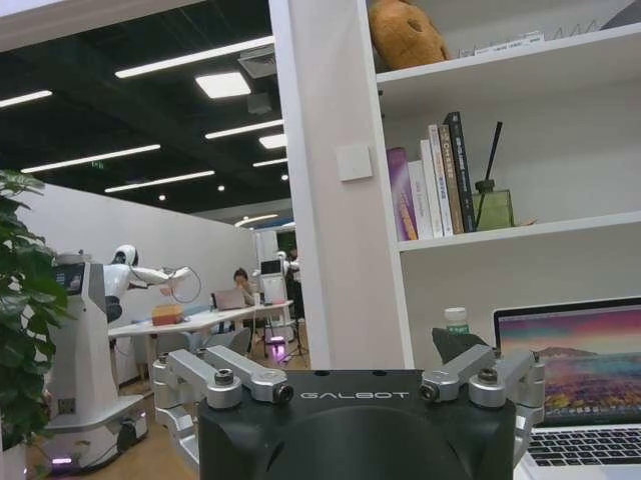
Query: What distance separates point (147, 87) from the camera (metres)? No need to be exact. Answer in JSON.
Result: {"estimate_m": 5.02}
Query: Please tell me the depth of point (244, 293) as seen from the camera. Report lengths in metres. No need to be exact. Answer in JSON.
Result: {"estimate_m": 4.46}
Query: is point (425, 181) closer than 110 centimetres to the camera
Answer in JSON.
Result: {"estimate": true}
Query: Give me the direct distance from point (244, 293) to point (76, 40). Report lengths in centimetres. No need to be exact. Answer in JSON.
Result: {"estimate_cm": 314}
